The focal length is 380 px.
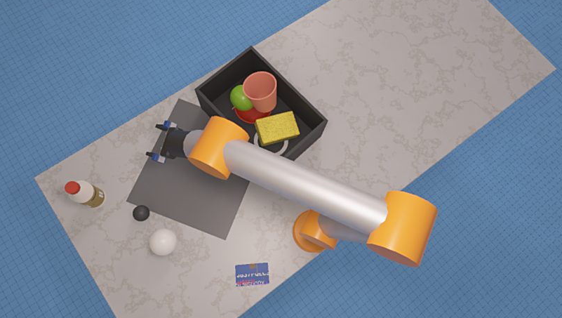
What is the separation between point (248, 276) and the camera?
98.1 cm

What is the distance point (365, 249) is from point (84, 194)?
1.26 meters

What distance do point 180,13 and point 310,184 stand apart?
1776 mm

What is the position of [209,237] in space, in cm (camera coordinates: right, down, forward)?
(-19.0, 20.8, 100.6)

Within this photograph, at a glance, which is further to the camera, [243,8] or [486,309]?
[243,8]

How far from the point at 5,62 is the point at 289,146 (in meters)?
1.72

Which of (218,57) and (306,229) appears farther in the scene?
(218,57)

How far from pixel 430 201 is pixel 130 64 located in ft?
5.48

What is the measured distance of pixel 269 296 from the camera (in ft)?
5.52

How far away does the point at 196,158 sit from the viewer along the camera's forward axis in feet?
2.25

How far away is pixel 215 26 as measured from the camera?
6.787 ft

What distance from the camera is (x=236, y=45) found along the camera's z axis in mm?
2040

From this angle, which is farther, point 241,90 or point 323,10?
point 323,10

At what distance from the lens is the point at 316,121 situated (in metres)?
1.04

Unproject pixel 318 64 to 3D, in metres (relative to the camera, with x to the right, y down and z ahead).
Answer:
(0.115, -0.293, 1.175)

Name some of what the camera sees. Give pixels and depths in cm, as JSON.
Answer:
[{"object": "cup", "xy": [261, 90], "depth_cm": 103.9}, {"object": "ball", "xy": [141, 213], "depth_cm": 97.3}, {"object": "card", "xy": [252, 274], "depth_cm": 98.4}, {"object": "bottle", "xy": [85, 194], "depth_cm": 91.5}]

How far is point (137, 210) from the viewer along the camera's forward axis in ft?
3.20

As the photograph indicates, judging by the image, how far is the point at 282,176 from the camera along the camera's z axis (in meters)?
0.65
